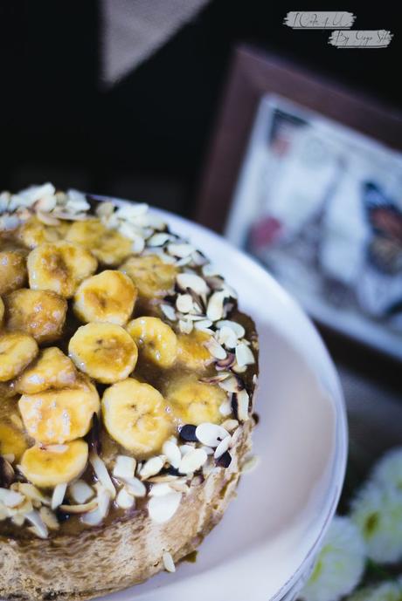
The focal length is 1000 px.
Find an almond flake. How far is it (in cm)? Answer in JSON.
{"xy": [102, 474], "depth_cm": 39.4}
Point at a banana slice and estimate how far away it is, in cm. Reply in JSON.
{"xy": [59, 413], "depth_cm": 39.2}
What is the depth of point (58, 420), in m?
0.392
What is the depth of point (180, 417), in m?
0.412
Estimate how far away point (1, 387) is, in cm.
40.5
